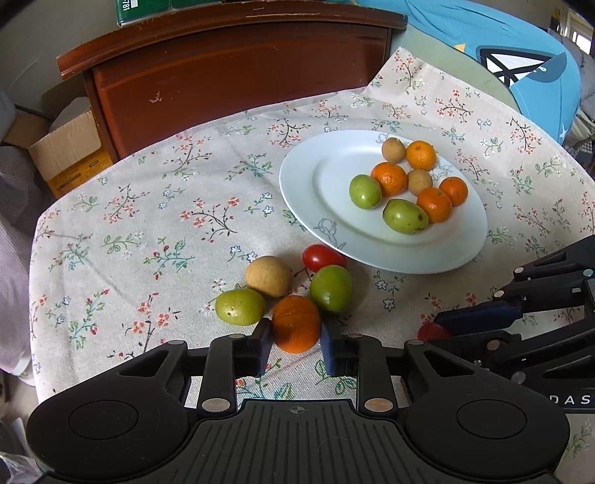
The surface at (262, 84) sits 12.2 in from the camera.
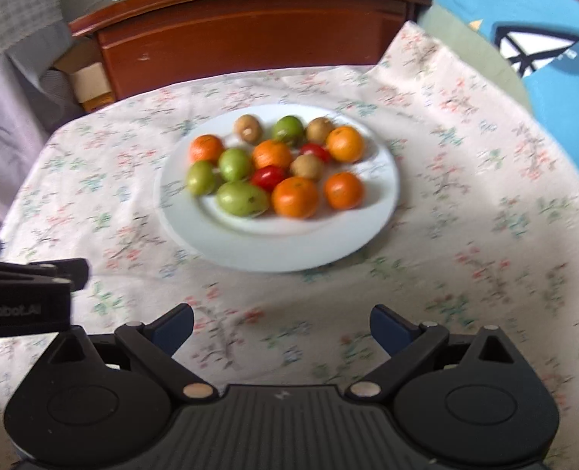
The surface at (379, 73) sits 13.8 in from the camera.
